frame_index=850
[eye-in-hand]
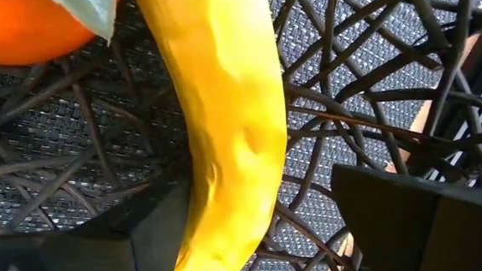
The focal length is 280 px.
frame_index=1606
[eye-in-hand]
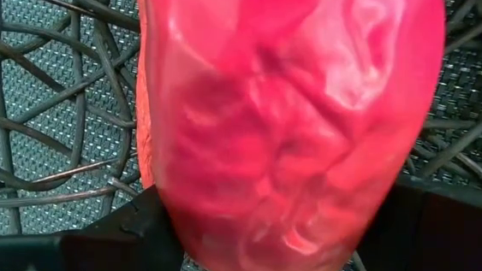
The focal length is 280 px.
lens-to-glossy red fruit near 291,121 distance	2.3 inches.
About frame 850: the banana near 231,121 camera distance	3.0 inches.
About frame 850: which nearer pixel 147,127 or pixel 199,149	Pixel 199,149.
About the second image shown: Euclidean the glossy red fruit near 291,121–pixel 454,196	1.6 inches.
